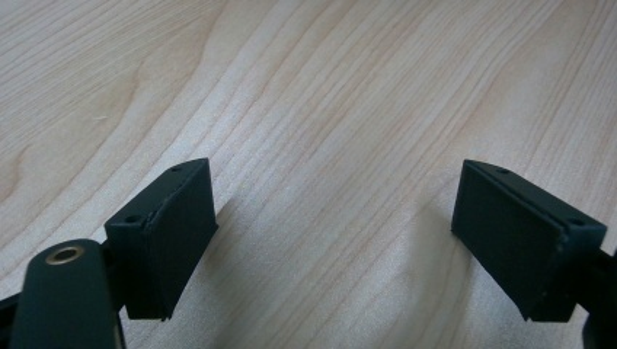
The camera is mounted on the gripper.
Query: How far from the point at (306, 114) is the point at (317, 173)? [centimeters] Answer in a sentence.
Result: In the real scene, the point at (317, 173) and the point at (306, 114) are separated by 2.6cm, point to point.
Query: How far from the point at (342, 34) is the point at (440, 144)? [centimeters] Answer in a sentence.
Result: In the real scene, the point at (440, 144) and the point at (342, 34) are separated by 6.7cm, point to point.
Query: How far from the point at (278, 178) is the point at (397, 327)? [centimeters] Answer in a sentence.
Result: In the real scene, the point at (397, 327) and the point at (278, 178) are separated by 6.0cm, point to point.
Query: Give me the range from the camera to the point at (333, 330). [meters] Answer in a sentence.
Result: From the lens, the point at (333, 330) is about 0.091m away.
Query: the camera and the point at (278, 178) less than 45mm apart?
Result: nope
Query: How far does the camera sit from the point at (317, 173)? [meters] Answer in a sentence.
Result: The camera is separated from the point at (317, 173) by 0.112m.
